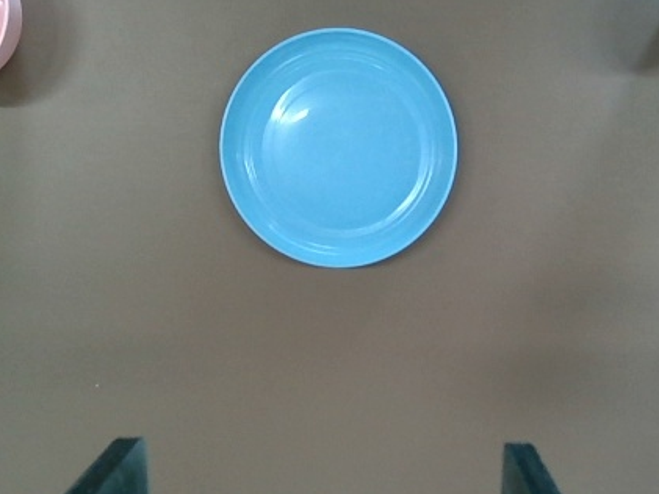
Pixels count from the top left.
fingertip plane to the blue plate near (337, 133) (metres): 0.377
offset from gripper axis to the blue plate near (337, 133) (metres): left: 0.014, up: 0.107
